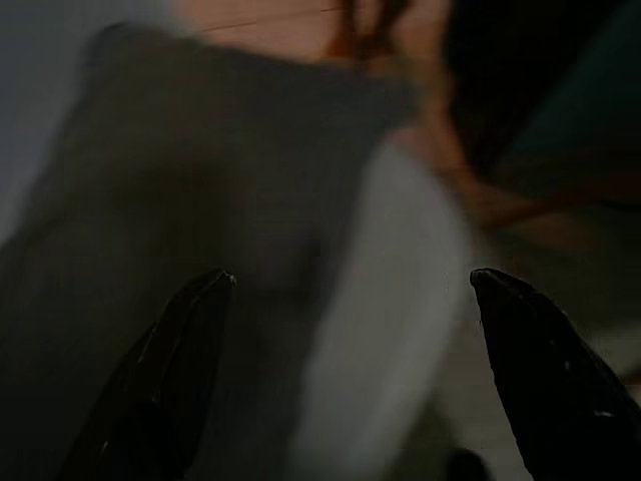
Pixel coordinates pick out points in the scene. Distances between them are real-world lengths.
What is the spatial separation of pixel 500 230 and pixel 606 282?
0.816 ft

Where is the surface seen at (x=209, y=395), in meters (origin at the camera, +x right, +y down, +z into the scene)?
(-0.027, 0.036, 0.095)

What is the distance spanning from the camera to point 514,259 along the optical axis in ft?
3.00

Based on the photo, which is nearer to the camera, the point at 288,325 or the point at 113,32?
the point at 288,325

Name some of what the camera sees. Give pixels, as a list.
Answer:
- pillow (201, 180)

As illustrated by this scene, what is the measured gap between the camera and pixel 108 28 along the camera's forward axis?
1.063 feet

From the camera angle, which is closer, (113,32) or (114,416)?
(114,416)

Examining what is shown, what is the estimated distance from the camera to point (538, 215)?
3.181 feet

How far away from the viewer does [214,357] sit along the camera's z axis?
0.328 ft

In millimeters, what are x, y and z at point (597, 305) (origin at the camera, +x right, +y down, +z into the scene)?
(584, 143, 876)

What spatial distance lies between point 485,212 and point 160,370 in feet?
3.22

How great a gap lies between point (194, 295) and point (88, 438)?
3.4 centimetres

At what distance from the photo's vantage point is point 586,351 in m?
0.08

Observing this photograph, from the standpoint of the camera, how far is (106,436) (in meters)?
0.06

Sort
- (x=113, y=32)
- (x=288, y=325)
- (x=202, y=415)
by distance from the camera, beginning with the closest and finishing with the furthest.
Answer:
(x=202, y=415)
(x=288, y=325)
(x=113, y=32)

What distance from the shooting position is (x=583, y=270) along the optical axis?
90.9cm

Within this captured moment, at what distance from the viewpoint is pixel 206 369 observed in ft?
0.30

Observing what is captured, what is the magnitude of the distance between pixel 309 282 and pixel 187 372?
0.534 ft
